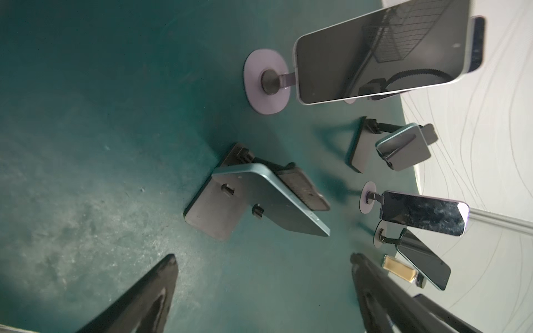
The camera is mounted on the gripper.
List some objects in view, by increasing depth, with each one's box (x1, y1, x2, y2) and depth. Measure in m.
smartphone: [212, 163, 330, 237], 0.168 m
smartphone: [293, 0, 473, 104], 0.169 m
smartphone: [376, 123, 431, 171], 0.362 m
smartphone: [380, 191, 469, 236], 0.384 m
black phone stand: [348, 117, 438, 173], 0.440 m
smartphone: [396, 228, 451, 291], 0.508 m
yellow rectangular object: [382, 255, 418, 283], 0.615 m

